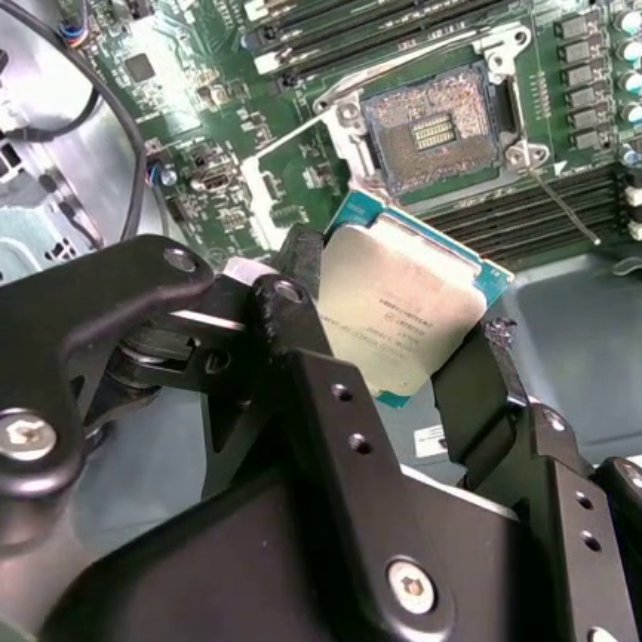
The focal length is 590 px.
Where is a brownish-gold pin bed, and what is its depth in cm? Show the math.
Pixel: (430, 125)
Opposite edges: (377, 148), (490, 113)
Size in pixels = √((490 - 377)² + (148 - 113)²) = 118 px
True size ≈ 5.6 cm
Depth = focal length · true size / size in pixels = 590 · 5.6 / 118 = 28.0 cm
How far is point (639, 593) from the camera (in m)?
0.098
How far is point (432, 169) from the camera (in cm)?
29.4
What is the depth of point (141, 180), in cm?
27.3
